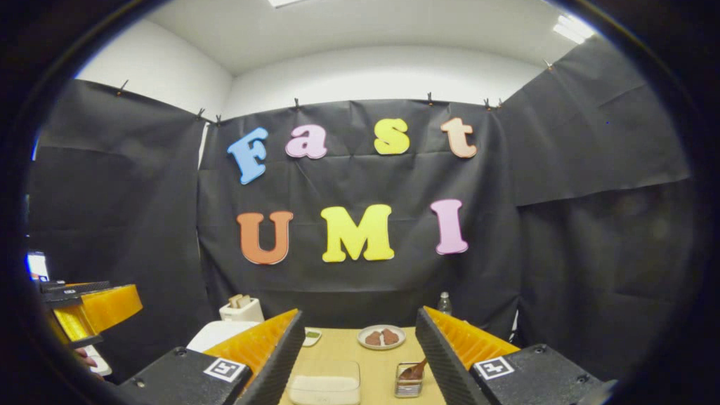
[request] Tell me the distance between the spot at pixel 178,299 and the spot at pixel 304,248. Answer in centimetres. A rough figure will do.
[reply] Around 80 centimetres, point to point.
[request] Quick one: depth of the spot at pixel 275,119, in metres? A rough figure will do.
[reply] About 1.23 metres from the camera.
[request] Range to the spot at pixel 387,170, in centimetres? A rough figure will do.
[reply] That's 118 centimetres.
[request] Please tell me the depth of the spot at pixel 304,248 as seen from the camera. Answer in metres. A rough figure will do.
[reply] It's about 1.09 metres away.
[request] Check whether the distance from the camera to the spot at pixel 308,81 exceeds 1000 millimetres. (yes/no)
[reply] Yes.
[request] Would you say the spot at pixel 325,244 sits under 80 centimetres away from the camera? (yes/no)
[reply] No.
